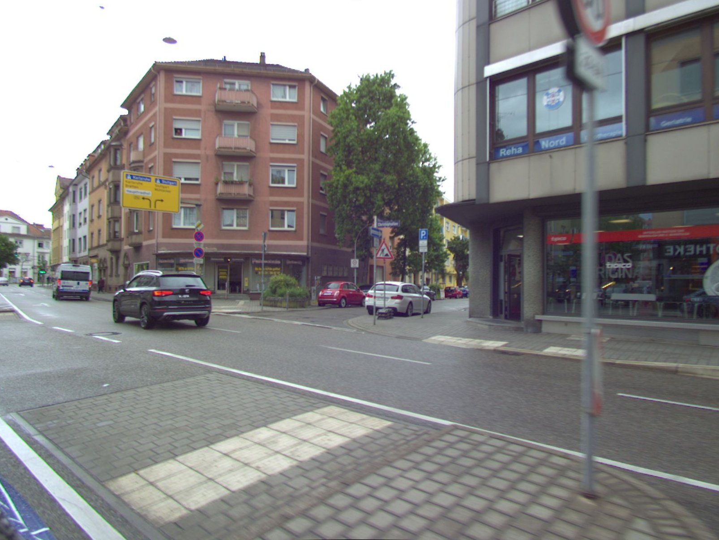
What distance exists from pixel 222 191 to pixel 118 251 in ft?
51.8

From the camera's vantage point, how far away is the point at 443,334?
1419 cm

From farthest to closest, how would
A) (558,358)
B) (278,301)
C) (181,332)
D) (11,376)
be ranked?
(278,301) → (181,332) → (558,358) → (11,376)

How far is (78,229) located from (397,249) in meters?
44.6

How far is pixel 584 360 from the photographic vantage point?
376 inches

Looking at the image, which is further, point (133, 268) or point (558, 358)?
point (133, 268)

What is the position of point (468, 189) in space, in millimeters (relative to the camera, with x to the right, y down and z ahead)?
(3000, -2148, 12349)

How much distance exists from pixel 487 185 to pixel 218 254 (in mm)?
25245

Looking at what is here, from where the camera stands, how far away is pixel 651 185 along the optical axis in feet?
31.2

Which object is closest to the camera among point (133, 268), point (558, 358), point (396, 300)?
point (558, 358)

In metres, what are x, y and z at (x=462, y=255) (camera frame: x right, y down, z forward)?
(14.69, -1.96, 64.27)

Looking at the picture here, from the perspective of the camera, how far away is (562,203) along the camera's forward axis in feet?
36.5

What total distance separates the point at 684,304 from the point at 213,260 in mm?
25993

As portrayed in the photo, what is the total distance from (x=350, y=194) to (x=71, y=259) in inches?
1909

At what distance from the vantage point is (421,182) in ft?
106

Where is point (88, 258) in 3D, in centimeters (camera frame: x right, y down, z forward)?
(-3257, -139, 5387)

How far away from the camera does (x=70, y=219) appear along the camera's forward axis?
61039mm

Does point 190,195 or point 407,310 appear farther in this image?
point 190,195

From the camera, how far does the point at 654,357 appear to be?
9.48 metres

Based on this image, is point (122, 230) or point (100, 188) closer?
point (122, 230)

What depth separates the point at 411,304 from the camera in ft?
62.2

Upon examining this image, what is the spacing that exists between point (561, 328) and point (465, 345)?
8.40 feet

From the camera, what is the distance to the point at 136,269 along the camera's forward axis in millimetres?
36796
